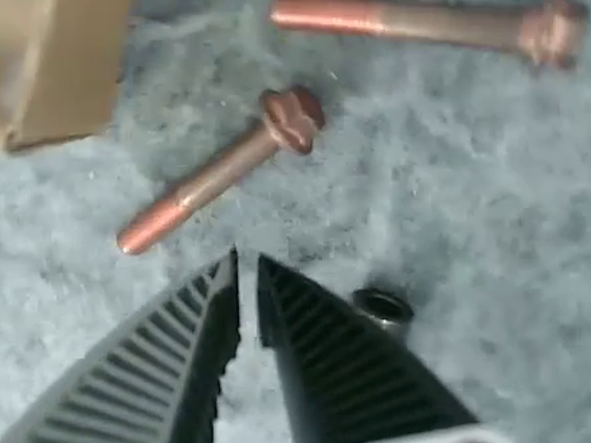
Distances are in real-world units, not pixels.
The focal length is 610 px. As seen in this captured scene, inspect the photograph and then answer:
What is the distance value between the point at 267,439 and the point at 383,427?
116 mm

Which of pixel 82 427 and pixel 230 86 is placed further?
pixel 230 86

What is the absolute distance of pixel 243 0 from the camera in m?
0.150

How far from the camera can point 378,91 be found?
0.152 m

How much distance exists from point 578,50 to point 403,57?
0.128 feet

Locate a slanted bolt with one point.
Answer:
(216, 173)

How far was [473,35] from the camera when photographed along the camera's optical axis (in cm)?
13.7

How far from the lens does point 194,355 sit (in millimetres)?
98

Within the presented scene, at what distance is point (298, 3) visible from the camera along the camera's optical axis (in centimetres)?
14.2

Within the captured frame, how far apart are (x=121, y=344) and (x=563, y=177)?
0.110 meters

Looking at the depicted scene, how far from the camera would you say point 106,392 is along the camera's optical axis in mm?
90

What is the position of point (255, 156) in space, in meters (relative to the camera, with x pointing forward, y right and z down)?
(0.156, -0.010, -0.017)

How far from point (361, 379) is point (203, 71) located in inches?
3.88

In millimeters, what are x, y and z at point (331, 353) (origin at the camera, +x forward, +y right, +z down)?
(99, 6, 21)

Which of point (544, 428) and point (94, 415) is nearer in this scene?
point (94, 415)

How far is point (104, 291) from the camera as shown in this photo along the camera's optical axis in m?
0.193

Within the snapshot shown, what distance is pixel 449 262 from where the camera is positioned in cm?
15.8
